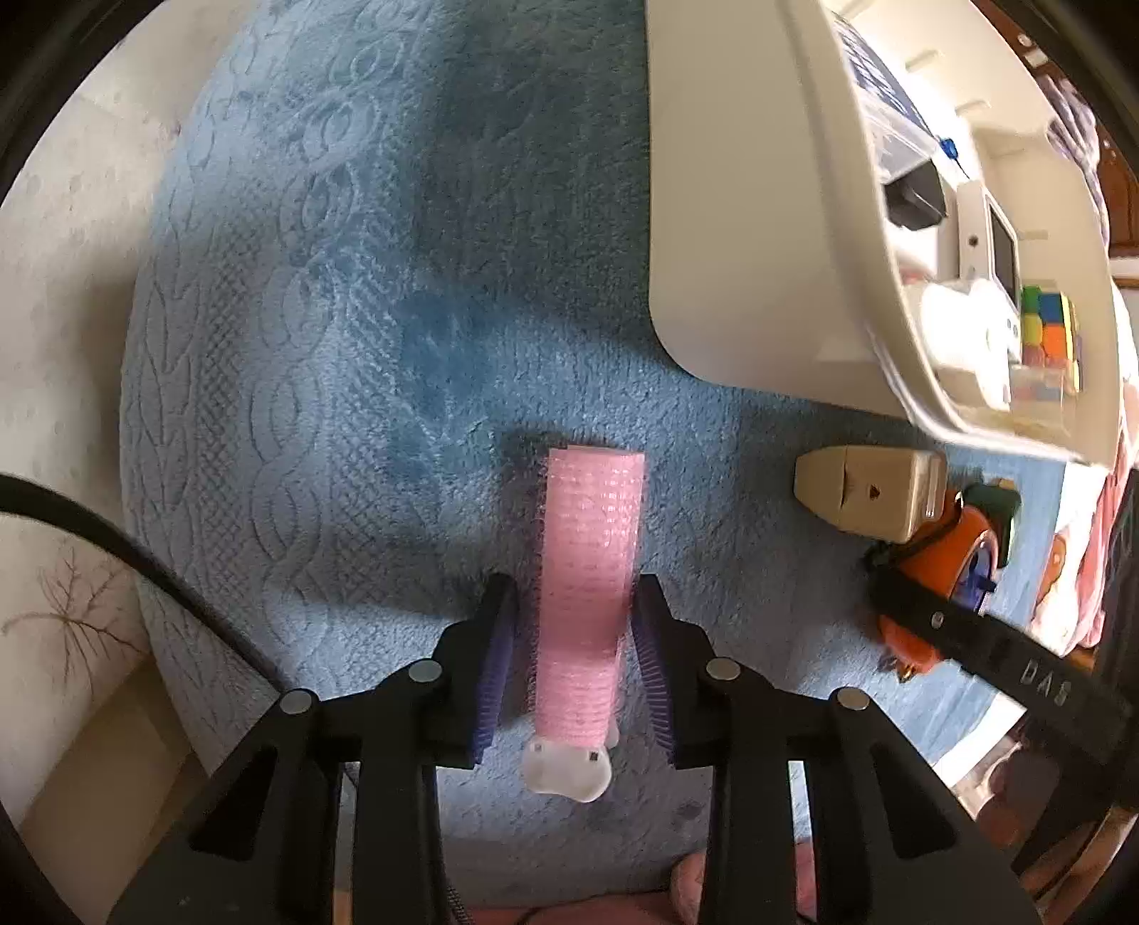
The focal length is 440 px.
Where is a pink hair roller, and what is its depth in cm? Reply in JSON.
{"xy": [591, 486], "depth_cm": 10.5}
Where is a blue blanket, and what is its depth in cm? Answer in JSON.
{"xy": [393, 290], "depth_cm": 9.9}
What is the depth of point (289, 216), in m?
0.088
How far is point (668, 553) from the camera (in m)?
0.128
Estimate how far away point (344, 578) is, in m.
0.111
